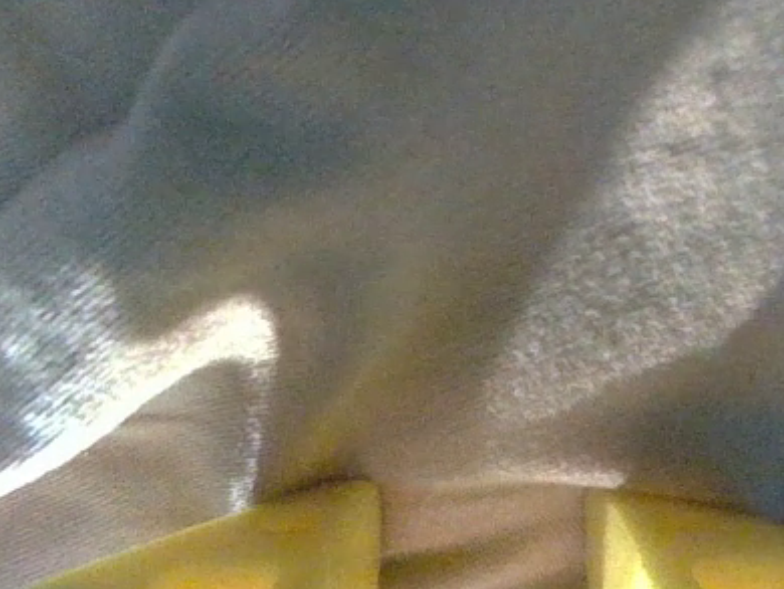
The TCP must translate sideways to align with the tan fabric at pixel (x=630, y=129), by 1.3 cm to the right.
